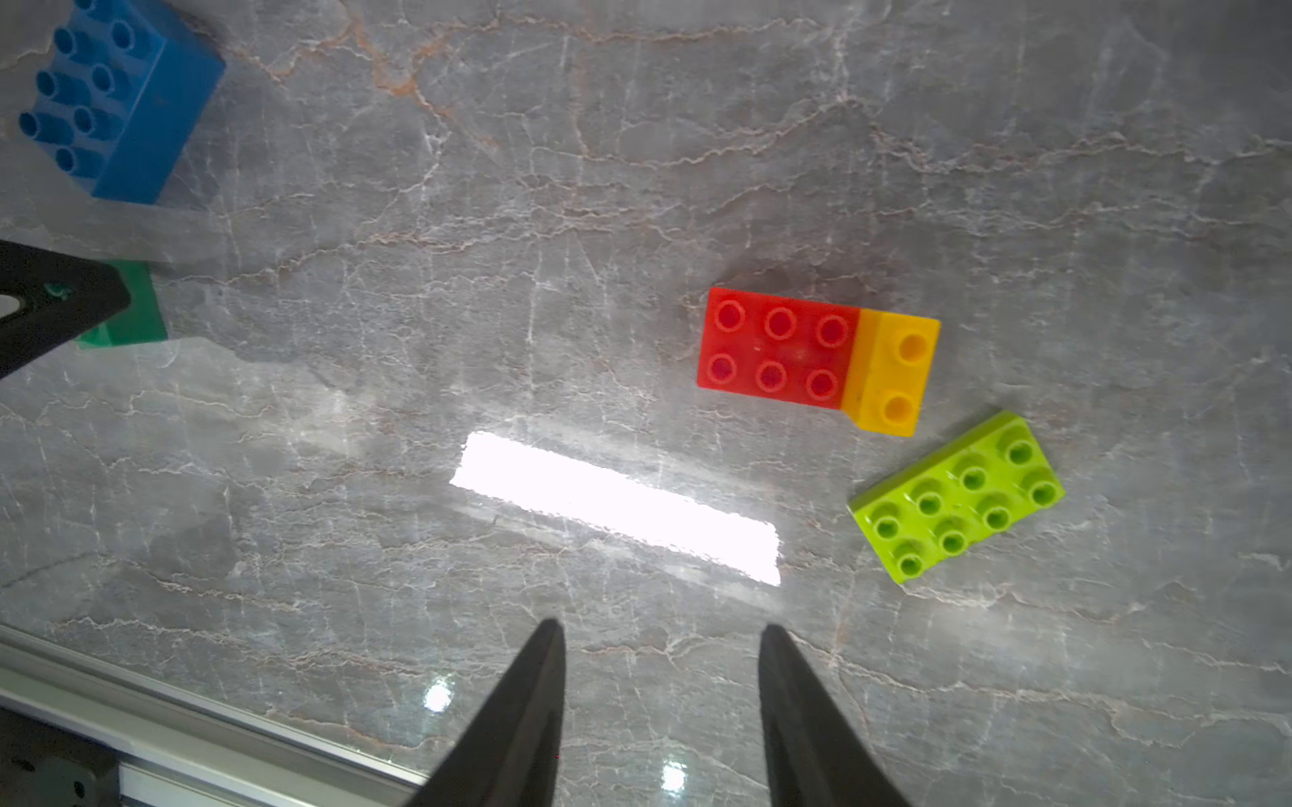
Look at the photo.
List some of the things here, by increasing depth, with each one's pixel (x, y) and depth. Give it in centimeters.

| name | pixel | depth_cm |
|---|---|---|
| yellow toy brick | [892, 356] | 12.6 |
| red toy brick | [794, 350] | 14.8 |
| lime green toy brick | [972, 489] | 15.7 |

